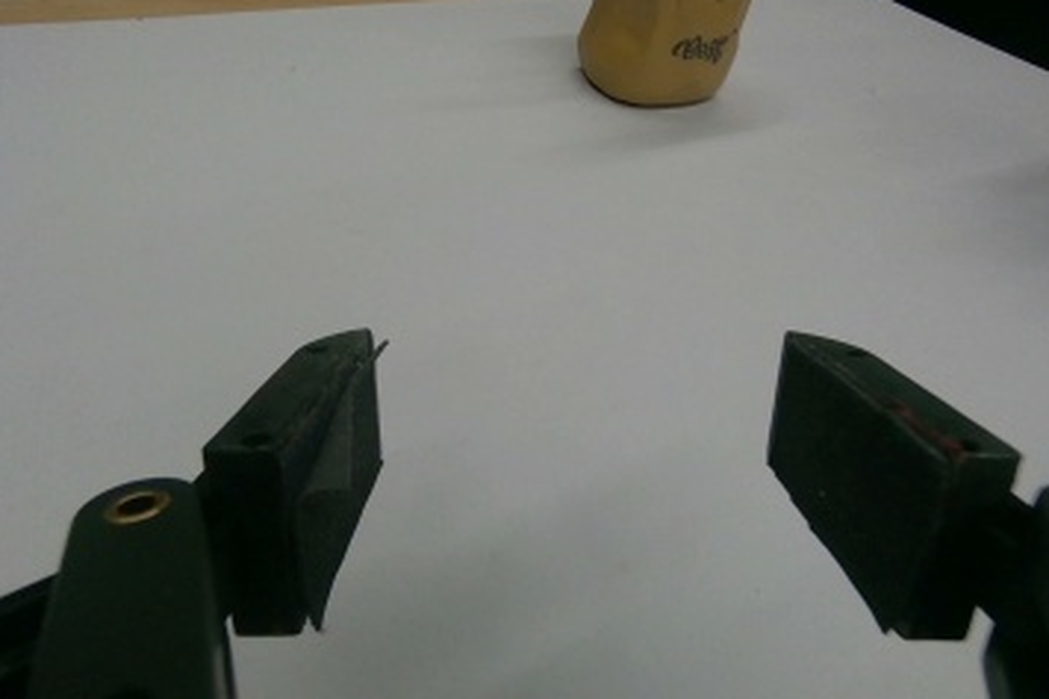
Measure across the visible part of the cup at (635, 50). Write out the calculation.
Actual span ≈ 8.2 cm
Opposite edges: (579, 50), (735, 50)
Span in the image = 735 - 579 = 156 px
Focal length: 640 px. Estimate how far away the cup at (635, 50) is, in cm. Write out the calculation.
Depth = focal length × actual span / span in the image = 640 × 8.2 / 156 = 33.6 cm
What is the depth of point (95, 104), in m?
0.276
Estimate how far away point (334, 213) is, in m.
0.247
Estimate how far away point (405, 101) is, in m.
0.318
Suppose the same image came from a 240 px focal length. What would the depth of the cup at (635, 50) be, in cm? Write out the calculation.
Depth = focal length × actual span / span in the image = 240 × 8.2 / 156 = 12.6 cm
